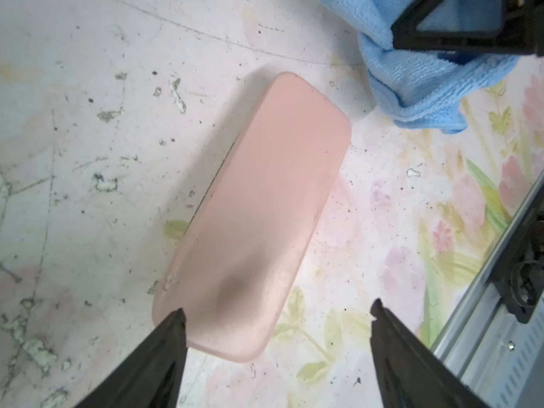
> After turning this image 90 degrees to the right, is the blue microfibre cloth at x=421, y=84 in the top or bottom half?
bottom
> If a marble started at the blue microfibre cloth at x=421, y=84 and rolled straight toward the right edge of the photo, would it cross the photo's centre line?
no
